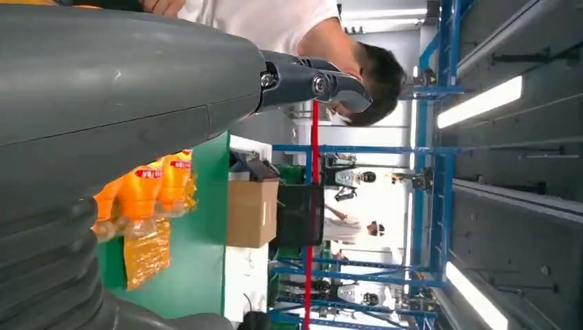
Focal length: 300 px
distance camera the spot at (248, 201)
Measure in m. Format: JSON
Answer: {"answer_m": 0.961}
Depth estimate for the spot at (252, 188), please. Measure in m. Format: JSON
Answer: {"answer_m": 0.962}
Please determine how far apart the spot at (248, 201) and the spot at (252, 188) are. Measure in m. Format: JSON
Answer: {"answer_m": 0.044}
